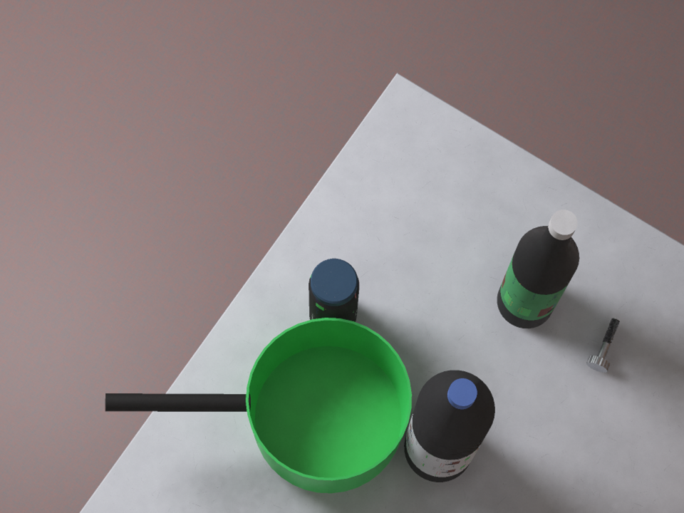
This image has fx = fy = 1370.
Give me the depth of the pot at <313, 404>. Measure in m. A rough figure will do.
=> 1.8
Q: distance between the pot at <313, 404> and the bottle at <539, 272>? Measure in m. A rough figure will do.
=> 0.4
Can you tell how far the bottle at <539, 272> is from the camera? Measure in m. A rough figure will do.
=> 1.6
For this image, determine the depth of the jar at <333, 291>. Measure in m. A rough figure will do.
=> 1.7
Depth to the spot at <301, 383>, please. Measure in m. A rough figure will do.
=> 1.8
